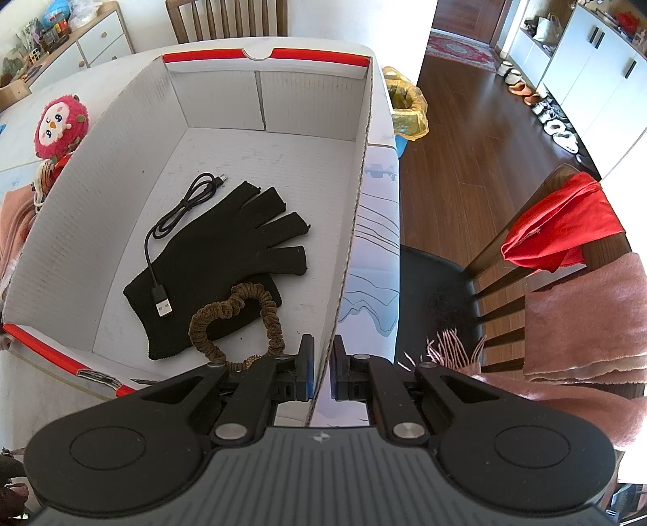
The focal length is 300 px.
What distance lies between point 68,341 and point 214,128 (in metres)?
0.26

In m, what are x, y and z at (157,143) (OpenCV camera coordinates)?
(-0.164, -0.128, 0.254)

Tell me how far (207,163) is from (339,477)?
1.006 feet

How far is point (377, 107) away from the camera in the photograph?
7.00 inches

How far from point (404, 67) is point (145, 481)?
4.599 feet

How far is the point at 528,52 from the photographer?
1.51 metres

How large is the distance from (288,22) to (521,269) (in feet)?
3.79

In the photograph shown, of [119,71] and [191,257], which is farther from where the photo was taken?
[119,71]

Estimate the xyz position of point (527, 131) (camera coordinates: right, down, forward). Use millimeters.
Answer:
(1314, -877, 1435)

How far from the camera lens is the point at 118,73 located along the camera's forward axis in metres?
0.40

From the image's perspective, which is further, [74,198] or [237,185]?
[237,185]

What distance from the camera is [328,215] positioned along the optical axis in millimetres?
261

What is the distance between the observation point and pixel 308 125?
277 mm

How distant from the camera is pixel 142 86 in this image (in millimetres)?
200

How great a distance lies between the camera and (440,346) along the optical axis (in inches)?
20.56

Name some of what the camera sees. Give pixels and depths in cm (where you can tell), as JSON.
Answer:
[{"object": "black knit fingerless glove", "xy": [227, 251], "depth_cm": 23.8}, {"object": "black USB cable", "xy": [170, 227]}, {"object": "brown ruffled scrunchie", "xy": [239, 320]}]

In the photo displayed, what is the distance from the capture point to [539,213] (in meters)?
0.34

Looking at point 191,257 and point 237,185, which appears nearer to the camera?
point 191,257
